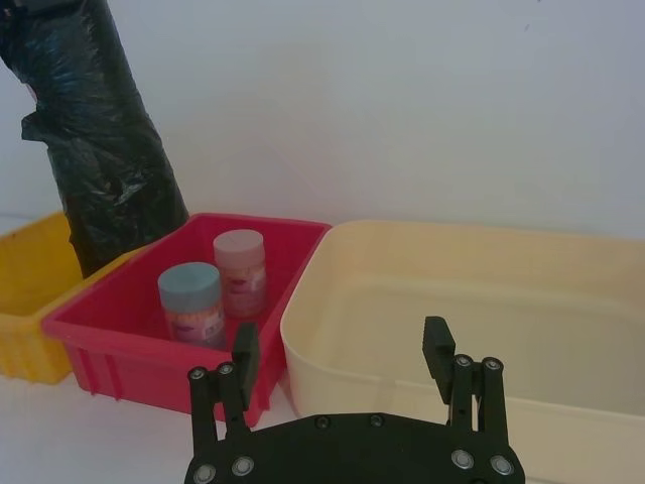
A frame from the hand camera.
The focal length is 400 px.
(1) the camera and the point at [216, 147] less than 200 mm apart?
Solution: nope
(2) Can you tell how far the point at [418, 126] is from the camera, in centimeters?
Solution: That's 46 cm.
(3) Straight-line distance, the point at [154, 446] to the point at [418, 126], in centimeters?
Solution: Close to 41 cm.
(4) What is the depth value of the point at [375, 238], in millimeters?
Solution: It's roughly 461 mm from the lens.
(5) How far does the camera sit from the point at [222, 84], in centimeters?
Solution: Close to 50 cm.
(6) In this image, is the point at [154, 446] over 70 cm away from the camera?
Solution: nope
